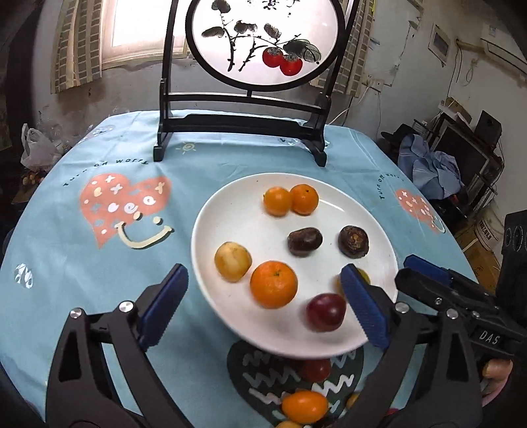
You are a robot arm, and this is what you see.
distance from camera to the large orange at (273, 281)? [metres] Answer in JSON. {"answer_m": 0.172}
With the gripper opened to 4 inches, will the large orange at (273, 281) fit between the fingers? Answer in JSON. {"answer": true}
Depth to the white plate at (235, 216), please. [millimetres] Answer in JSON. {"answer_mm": 260}
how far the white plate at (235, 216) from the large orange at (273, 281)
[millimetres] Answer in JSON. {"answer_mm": 114}
